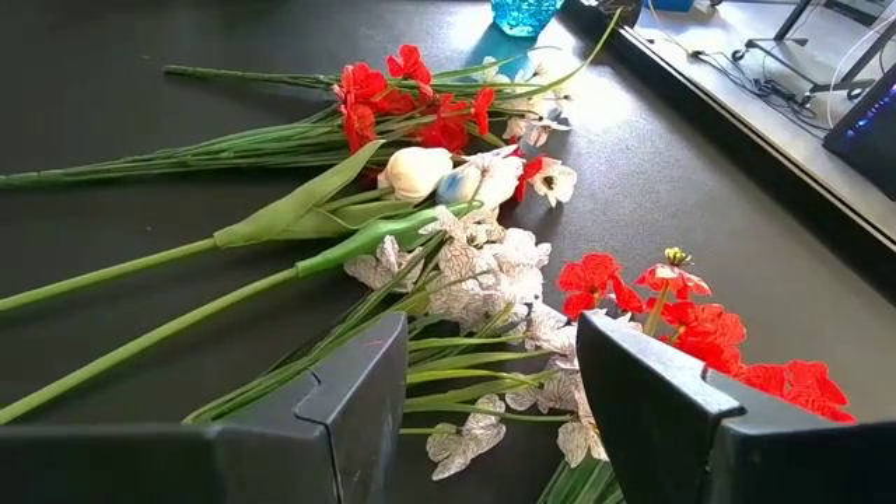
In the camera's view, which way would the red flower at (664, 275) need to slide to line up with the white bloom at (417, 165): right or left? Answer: left
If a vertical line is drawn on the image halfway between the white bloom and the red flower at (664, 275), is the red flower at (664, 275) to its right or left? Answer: right
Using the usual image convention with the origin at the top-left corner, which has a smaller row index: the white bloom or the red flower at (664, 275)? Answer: the white bloom
